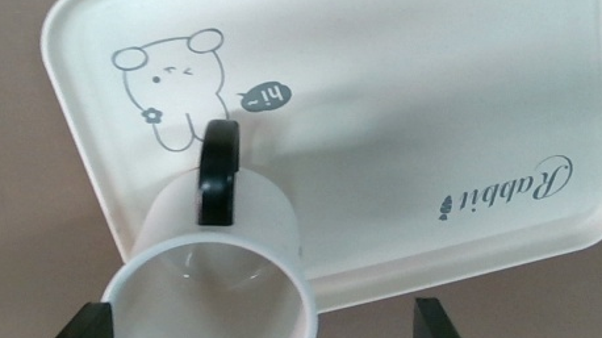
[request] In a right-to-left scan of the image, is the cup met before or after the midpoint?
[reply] After
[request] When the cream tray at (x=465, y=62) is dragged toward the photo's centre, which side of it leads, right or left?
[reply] Left
